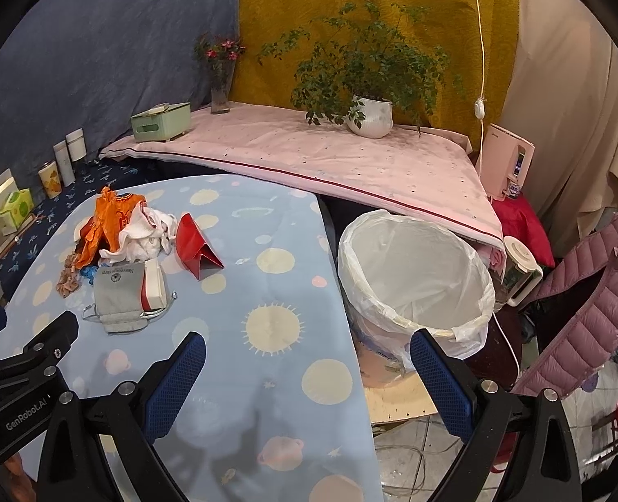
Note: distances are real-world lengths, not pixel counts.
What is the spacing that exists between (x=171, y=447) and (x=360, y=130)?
2.940 ft

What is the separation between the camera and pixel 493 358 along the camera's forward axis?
51.8 cm

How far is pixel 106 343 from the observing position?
22.6cm

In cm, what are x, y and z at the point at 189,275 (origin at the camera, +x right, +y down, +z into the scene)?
(-16.6, 3.3, 32.3)

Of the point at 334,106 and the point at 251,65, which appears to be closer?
the point at 334,106

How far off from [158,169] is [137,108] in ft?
1.39

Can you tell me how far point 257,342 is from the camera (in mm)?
258

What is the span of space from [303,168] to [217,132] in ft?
1.49

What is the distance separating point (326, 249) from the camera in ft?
1.26

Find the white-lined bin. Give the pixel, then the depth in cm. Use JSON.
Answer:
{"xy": [415, 275], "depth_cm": 48.6}

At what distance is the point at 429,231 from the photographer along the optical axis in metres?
0.43

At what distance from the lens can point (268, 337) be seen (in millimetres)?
263

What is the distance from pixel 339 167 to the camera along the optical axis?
537mm

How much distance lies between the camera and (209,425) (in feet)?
0.60

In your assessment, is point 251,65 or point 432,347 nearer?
point 432,347

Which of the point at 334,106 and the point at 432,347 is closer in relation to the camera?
the point at 432,347

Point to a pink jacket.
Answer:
[581,311]

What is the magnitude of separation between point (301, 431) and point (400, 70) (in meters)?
0.95

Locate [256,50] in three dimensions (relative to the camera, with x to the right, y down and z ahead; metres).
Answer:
(-0.248, -0.970, 0.920)
